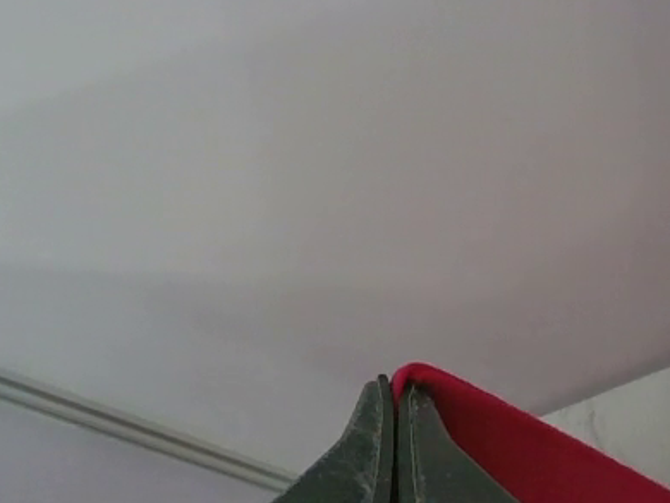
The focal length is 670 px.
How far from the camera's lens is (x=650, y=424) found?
0.628m

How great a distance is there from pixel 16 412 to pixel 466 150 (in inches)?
27.94

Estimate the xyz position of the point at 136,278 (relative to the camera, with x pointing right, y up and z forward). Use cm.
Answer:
(-19.4, -2.8, 68.5)

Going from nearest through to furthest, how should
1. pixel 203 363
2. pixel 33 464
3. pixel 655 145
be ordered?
pixel 655 145
pixel 203 363
pixel 33 464

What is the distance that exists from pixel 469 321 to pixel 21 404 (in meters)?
0.604

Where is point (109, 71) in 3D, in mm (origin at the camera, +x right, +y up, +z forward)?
(-155, 124, 494)

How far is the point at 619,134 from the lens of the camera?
1.488 ft

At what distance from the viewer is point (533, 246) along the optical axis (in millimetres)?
556

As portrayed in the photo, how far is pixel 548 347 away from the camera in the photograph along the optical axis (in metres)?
0.664

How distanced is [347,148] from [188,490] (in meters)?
0.663

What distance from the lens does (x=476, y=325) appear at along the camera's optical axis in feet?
2.150

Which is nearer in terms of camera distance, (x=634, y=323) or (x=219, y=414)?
(x=634, y=323)

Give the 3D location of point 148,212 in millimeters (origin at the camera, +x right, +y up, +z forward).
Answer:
(-159, 33, 603)

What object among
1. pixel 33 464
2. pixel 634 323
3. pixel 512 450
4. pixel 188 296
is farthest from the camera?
pixel 33 464

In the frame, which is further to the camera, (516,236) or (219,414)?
(219,414)

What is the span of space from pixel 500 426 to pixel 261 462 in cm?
92.3

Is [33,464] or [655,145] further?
[33,464]

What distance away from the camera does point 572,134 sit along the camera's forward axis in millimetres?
461

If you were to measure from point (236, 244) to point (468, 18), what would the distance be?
0.987 ft

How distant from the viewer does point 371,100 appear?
47.2cm

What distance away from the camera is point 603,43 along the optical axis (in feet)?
1.332

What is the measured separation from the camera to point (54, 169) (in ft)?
1.903

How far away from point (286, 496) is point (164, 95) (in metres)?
0.455
